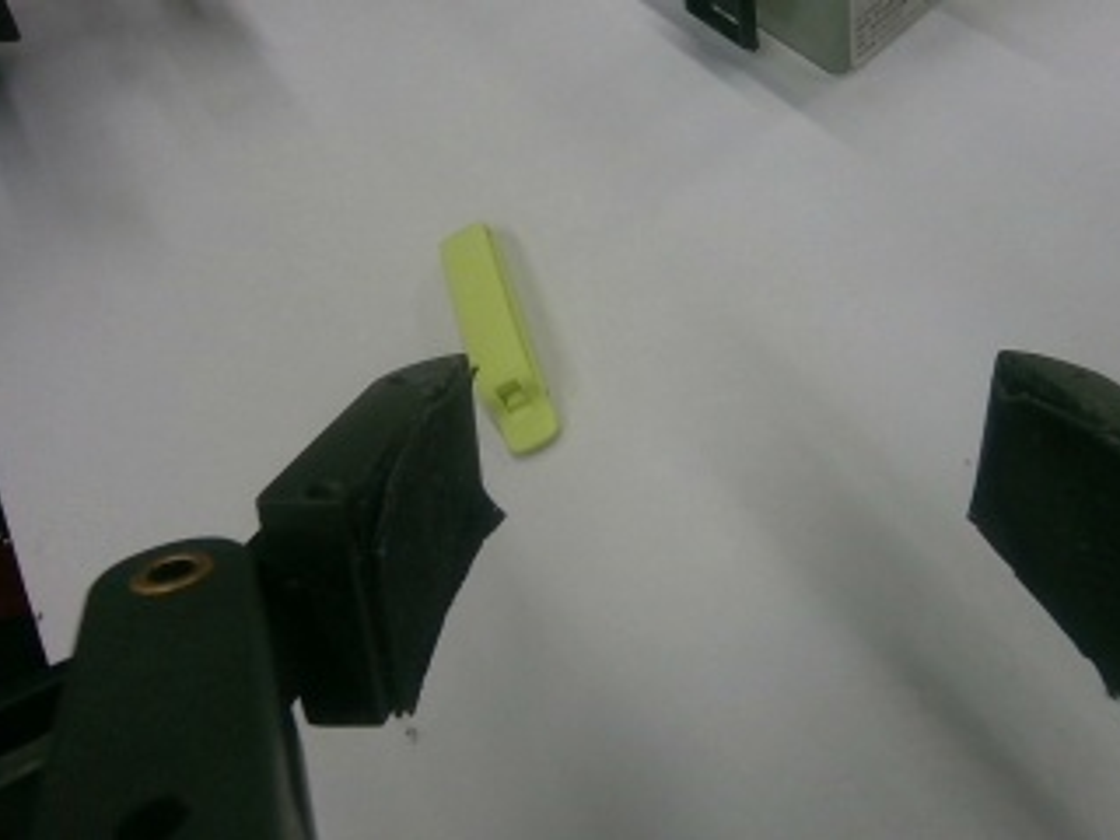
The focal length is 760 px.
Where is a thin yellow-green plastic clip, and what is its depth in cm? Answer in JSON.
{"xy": [491, 323], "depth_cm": 17.8}
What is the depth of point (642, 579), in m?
0.155
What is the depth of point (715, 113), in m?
0.202
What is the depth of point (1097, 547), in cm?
7.9
